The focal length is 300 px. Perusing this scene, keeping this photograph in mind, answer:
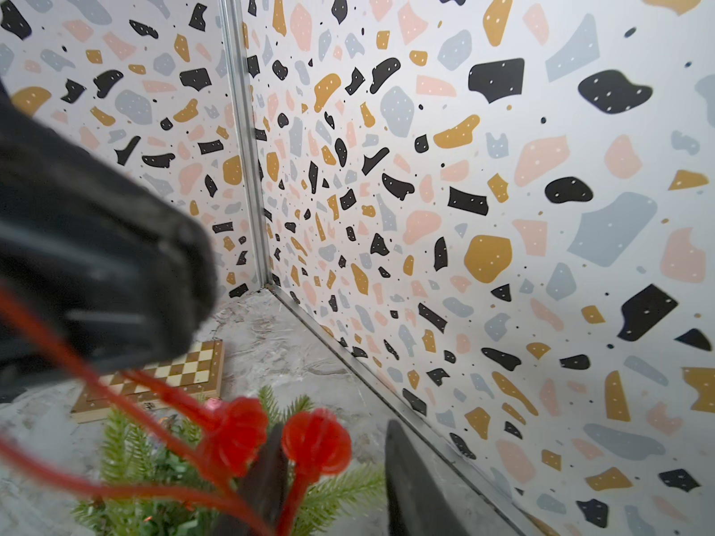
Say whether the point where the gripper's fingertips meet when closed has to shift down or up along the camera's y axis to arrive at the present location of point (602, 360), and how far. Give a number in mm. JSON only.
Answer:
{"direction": "down", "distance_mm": 41}

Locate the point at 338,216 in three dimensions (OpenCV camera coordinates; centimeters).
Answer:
(-3.9, -9.2, 57.2)

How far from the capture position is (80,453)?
46.3cm

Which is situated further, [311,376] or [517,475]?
[311,376]

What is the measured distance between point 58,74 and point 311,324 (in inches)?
25.30

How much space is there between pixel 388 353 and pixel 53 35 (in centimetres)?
75.4

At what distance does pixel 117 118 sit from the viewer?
0.528 meters

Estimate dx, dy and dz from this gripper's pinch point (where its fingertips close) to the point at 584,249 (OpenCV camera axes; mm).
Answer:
(231, -67, 222)

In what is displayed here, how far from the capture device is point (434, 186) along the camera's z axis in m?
0.411

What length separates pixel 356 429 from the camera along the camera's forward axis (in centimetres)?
53.7

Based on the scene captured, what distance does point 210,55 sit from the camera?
58.5 cm

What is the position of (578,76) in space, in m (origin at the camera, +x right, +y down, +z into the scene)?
(0.194, -0.158, 0.278)

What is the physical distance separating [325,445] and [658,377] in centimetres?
37.3

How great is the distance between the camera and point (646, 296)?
29.6 centimetres

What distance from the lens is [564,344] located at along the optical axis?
0.361 metres

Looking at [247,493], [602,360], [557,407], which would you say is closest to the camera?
[247,493]

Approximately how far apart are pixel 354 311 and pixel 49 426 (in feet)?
1.908

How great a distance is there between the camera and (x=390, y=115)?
42.2 centimetres

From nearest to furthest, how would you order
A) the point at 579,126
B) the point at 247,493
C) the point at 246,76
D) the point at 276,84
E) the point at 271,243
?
the point at 247,493 → the point at 579,126 → the point at 276,84 → the point at 246,76 → the point at 271,243

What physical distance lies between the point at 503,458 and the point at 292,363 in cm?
40.8

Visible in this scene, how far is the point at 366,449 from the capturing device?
0.512 metres

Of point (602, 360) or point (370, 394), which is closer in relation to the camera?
point (602, 360)

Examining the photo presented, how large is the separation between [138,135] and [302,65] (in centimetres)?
35.0

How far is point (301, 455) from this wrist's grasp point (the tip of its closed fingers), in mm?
13

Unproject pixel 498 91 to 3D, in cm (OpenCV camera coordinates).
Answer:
(14.6, -17.1, 32.3)

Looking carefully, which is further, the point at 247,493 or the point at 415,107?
the point at 415,107

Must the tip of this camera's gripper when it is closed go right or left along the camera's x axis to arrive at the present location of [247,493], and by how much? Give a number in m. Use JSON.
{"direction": "left", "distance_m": 0.018}
